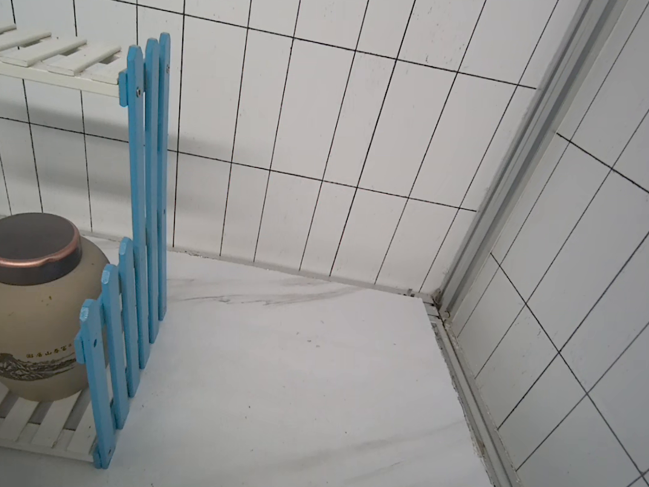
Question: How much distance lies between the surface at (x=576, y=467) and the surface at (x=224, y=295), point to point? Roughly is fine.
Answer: 43 cm

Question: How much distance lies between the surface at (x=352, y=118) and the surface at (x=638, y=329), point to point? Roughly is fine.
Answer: 37 cm

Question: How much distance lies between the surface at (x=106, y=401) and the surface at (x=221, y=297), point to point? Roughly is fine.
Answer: 26 cm

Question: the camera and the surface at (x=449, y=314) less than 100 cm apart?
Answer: yes

